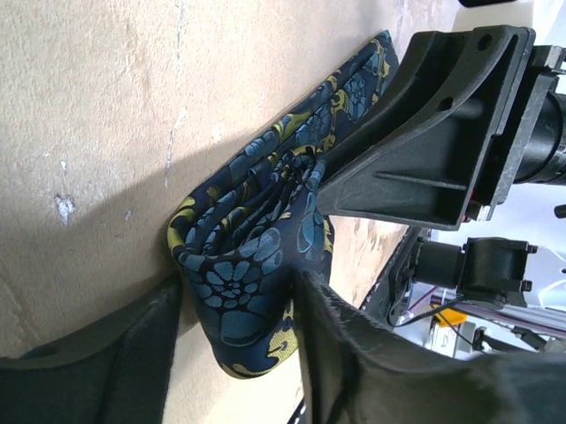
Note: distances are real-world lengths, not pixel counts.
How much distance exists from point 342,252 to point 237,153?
17.8 cm

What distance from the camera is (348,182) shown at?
195 millimetres

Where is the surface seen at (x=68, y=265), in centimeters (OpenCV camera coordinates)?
(-6.5, 1.6, 11.1)

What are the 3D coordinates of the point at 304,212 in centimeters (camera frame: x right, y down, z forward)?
(0.9, 0.0, 15.9)

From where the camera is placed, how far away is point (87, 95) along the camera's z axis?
0.108 metres

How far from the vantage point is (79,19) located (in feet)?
0.334

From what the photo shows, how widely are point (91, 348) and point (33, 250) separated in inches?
1.73

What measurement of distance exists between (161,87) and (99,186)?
4.1 cm

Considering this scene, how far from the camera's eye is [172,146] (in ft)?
0.458

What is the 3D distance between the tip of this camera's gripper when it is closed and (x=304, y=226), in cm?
3.3

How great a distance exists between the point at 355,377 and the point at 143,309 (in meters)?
0.059

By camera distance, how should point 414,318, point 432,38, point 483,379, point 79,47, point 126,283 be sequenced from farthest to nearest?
point 414,318
point 432,38
point 126,283
point 79,47
point 483,379

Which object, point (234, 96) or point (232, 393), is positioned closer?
point (234, 96)

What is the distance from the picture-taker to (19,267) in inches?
3.88

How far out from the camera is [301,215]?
157mm

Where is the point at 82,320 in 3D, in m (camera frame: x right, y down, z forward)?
(-0.065, 0.035, 0.118)

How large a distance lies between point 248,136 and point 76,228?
0.093 m

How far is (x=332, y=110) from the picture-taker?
0.785ft

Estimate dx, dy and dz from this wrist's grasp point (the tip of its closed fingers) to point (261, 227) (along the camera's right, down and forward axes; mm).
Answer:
(6, -20, 11)

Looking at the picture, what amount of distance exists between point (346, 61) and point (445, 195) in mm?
118

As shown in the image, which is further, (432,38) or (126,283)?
(432,38)

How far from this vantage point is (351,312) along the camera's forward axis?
0.104 metres

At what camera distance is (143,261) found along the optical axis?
0.137 metres

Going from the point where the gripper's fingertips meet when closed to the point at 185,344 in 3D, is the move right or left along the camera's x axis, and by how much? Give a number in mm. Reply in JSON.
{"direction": "left", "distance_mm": 28}

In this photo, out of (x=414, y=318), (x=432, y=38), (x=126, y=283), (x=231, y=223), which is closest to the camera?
(x=126, y=283)

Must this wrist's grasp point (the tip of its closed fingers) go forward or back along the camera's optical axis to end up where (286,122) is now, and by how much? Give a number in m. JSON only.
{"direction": "forward", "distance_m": 0.056}

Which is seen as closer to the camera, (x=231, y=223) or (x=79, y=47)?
(x=79, y=47)
